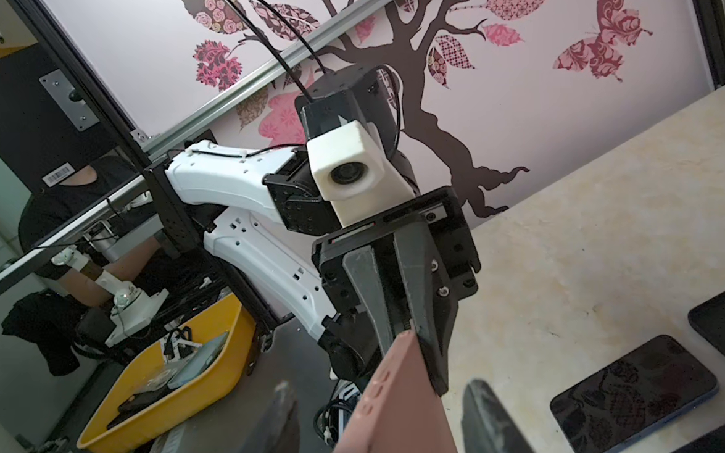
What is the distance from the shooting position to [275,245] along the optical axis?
1.848 feet

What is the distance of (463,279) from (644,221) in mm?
457

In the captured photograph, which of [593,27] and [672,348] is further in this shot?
[593,27]

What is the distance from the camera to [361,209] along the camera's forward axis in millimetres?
256

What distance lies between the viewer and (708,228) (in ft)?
1.690

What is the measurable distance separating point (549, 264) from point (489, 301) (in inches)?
4.06

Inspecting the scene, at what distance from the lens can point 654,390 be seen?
416mm

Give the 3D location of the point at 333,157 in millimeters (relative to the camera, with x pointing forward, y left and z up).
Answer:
(201, 14, 33)

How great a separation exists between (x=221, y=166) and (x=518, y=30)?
578 millimetres

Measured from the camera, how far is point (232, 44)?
0.708 meters

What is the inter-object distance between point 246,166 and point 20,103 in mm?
621

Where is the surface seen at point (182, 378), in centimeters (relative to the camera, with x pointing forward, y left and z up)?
(89.6, 35.8, -27.7)

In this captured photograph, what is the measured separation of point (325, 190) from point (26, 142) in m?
0.844

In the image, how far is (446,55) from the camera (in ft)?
2.393

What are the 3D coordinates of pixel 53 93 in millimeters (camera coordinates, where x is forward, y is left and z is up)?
(800, 596, 245)

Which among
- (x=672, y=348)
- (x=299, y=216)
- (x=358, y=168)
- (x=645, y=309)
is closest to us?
(x=358, y=168)

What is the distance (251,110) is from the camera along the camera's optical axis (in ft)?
2.499

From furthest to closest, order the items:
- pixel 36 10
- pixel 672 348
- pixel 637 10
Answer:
pixel 637 10 → pixel 36 10 → pixel 672 348

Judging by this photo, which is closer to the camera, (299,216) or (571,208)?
(299,216)

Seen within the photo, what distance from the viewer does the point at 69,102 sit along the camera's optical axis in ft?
2.678

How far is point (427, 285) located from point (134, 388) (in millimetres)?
980

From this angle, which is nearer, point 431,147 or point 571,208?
point 571,208

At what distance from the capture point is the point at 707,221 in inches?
20.64
